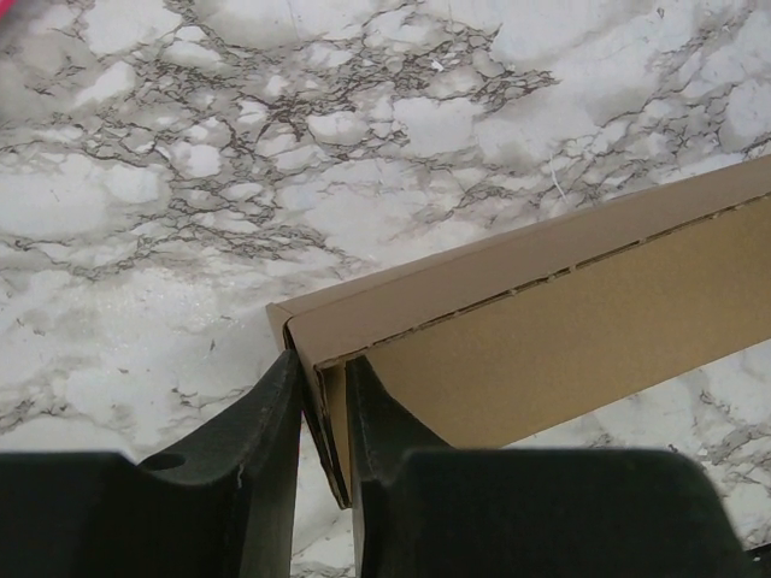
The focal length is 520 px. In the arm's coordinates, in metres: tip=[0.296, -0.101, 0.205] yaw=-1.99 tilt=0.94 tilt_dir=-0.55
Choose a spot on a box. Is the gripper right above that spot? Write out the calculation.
Box: at (521, 328)
Going straight down, the gripper lands at: (282, 340)
Error right in the image ≈ 0.072 m
Error up in the image ≈ 0.009 m
Image right, in the arm's axes = (cos(yaw), sin(yaw)) = (cos(-1.99), sin(-1.99)) = (-0.407, -0.913)
Image up, in the arm's axes = (-sin(yaw), cos(yaw)) = (0.913, -0.407)
Move = error right × image right + error up × image up = 0.072 × (-0.407, -0.913) + 0.009 × (0.913, -0.407) = (-0.021, -0.069) m
New position = tip + move = (0.296, -0.101) + (-0.021, -0.069) = (0.275, -0.170) m
Length of the move = √((-0.021)² + (-0.069)²) = 0.072 m
Lined up (within 0.02 m)? 0.072 ≥ 0.02, so no
